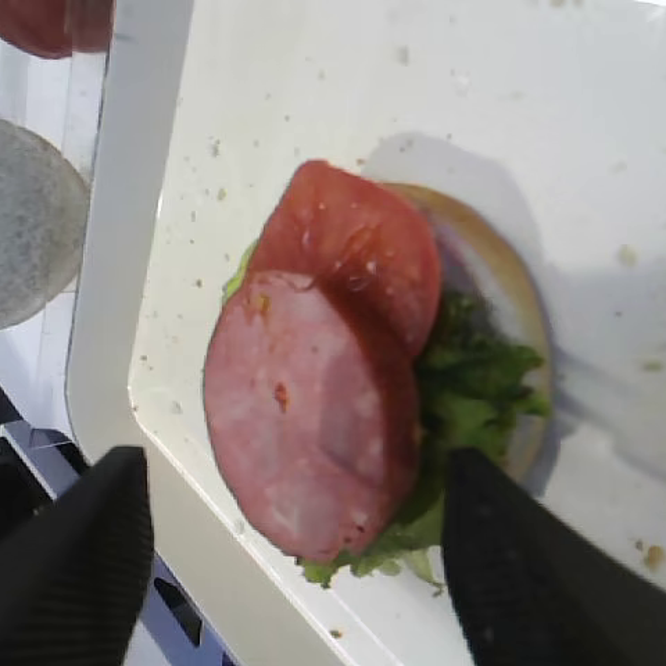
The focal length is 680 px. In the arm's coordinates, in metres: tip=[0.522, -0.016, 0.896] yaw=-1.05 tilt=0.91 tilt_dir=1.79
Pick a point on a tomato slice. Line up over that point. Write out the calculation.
Tomato slice: pixel (342, 229)
Where the gripper would land: (382, 470)
Error right in the image ≈ -0.026 m
Error up in the image ≈ 0.046 m
Image right, in the arm's axes = (cos(yaw), sin(yaw)) = (cos(-1.05), sin(-1.05)) = (0.498, -0.867)
Image up, in the arm's axes = (-sin(yaw), cos(yaw)) = (0.867, 0.498)
Move = error right × image right + error up × image up = -0.026 × (0.498, -0.867) + 0.046 × (0.867, 0.498) = (0.027, 0.045) m
New position = tip + move = (0.522, -0.016) + (0.027, 0.045) = (0.549, 0.029) m
Length of the move = √(0.027² + 0.045²) = 0.052 m
Lined up to begin with (within 0.02 m)? 0.052 ≥ 0.02, so no
